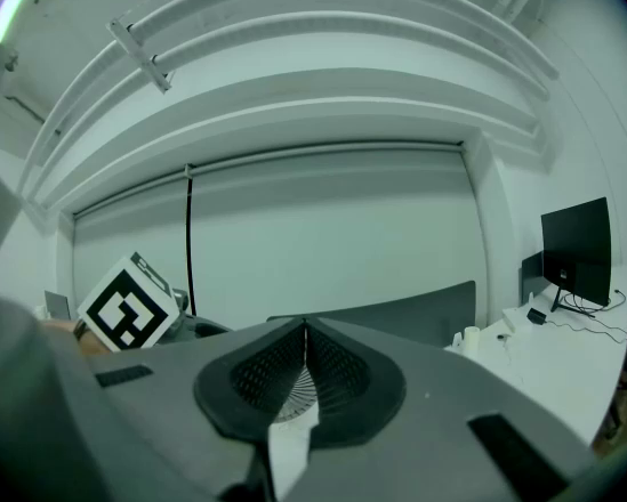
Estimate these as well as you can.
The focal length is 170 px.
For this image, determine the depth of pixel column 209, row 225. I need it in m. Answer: 0.829 m.
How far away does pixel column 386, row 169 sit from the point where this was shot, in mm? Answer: 828 mm.
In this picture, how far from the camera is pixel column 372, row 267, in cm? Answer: 80.0 cm.
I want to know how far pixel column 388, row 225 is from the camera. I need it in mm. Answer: 811 mm.
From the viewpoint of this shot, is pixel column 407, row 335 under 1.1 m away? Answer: Yes.
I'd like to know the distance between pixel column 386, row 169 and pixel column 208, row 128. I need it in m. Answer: 0.943 m.
